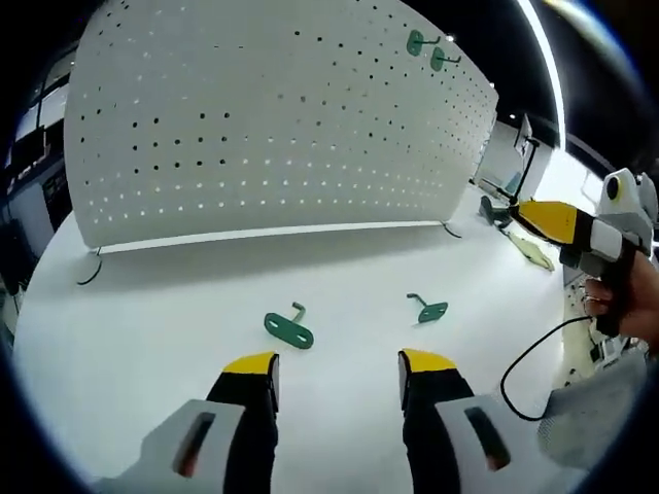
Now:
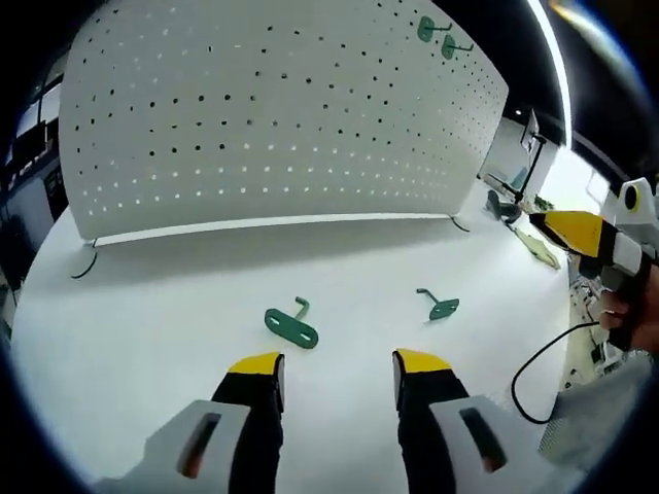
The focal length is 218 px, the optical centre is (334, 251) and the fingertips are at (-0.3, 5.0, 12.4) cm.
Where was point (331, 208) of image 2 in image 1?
[324, 218]
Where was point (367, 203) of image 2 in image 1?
[359, 213]
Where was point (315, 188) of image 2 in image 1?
[310, 200]
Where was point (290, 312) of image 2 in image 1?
[288, 316]
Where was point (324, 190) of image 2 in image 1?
[318, 202]
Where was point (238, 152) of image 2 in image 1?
[237, 167]
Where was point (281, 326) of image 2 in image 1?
[280, 329]
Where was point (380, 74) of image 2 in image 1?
[371, 90]
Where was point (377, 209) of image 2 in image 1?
[369, 218]
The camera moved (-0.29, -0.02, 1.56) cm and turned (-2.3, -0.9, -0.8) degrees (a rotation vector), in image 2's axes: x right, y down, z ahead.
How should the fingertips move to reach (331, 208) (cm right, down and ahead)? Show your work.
Same point in image 1: (324, 218)
Lens distortion: small
Corrected for the turn = (324, 218) rotated by (2.3, 0.9, 0.8) degrees = (328, 209)
Shift in x = 328 − 331 = -3 px, too small to triangulate
Depth ≈ 29.6 cm
Right of the camera ≈ -0.5 cm
Down from the camera ≈ -6.0 cm
From the fingertips = (right, down, depth) − fingertips = (-0.5, -6.0, 29.6) − (-0.3, 5.0, 12.4) = (-0.2, -11.0, 17.2) cm
If I closed now, would that point be between the fingertips? no
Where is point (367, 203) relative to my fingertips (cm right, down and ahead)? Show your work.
Same point in image 1: (359, 213)
Lens distortion: small
Corrected for the turn = (359, 213) rotated by (2.3, 0.9, 0.8) degrees = (363, 204)
Shift in x = 363 − 367 = -4 px, too small to triangulate
Depth ≈ 32.0 cm
Right of the camera ≈ 4.8 cm
Down from the camera ≈ -7.3 cm
From the fingertips = (right, down, depth) − fingertips = (4.8, -7.3, 32.0) − (-0.3, 5.0, 12.4) = (5.1, -12.3, 19.6) cm
If I closed now, would that point be between the fingertips? no
